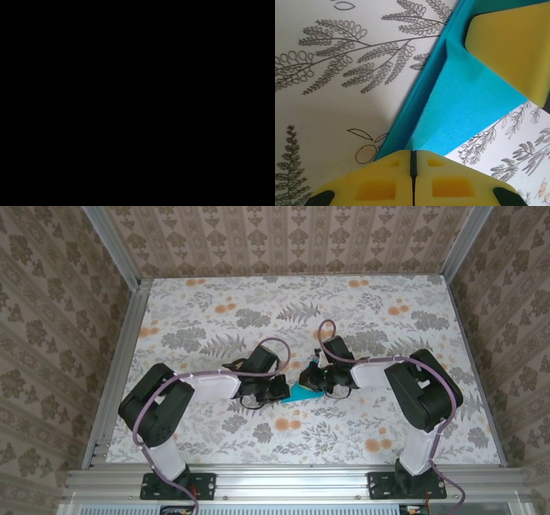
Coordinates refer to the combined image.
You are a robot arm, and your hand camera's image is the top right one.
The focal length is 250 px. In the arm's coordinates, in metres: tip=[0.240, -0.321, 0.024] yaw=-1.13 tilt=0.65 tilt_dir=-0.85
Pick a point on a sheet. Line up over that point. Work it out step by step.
Sheet: pixel (476, 103)
Going straight down, the gripper lands at: (398, 149)
Error right in the picture ≈ 0.044 m
Error up in the picture ≈ 0.010 m
Picture right, in the arm's axes = (cos(yaw), sin(yaw)) = (cos(-1.13), sin(-1.13)) = (0.427, -0.904)
Picture up, in the arm's axes = (-sin(yaw), cos(yaw)) = (0.904, 0.427)
Move = error right × picture right + error up × picture up = 0.044 × (0.427, -0.904) + 0.010 × (0.904, 0.427) = (0.028, -0.036) m
Target = tip + move = (0.240, -0.321) + (0.028, -0.036) = (0.268, -0.357) m
Distance to move = √(0.028² + (-0.036)²) = 0.046 m
Lined up before the move (within 0.02 m)? 0.046 ≥ 0.02, so no
